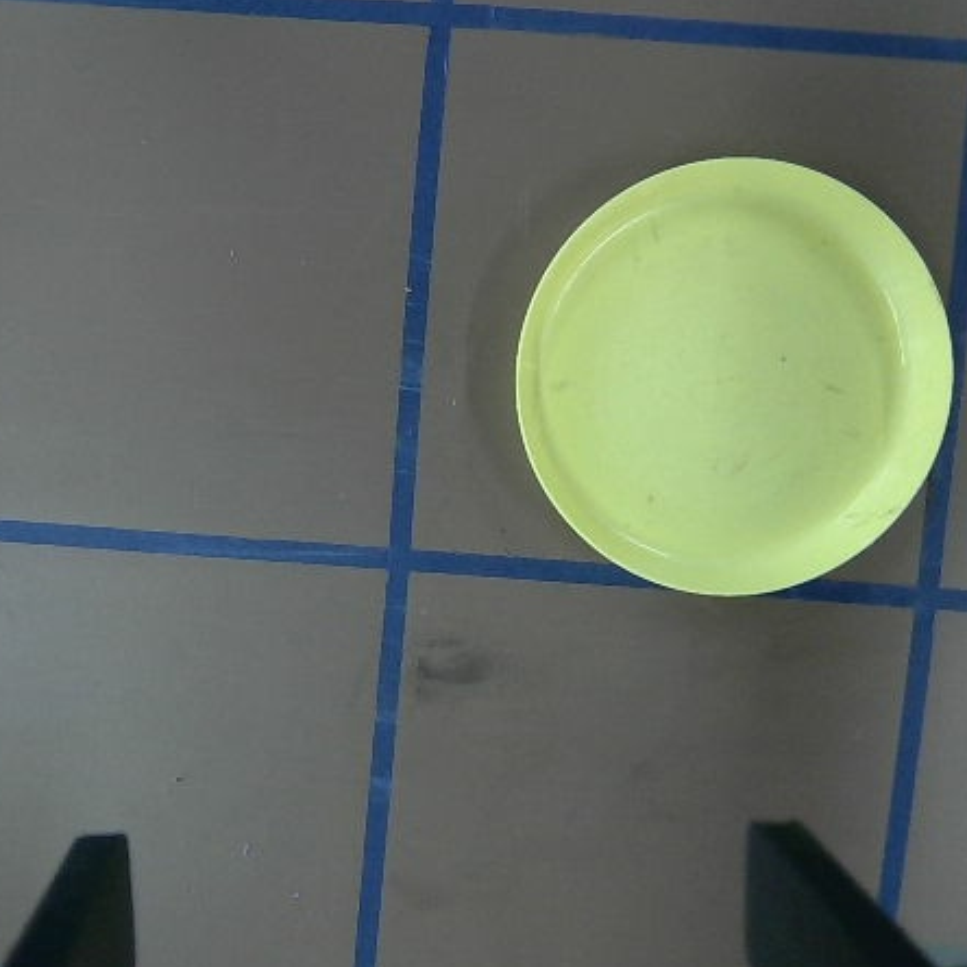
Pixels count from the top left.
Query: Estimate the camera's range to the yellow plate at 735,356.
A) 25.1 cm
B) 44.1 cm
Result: B)
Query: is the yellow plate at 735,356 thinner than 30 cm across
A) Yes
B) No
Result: A)
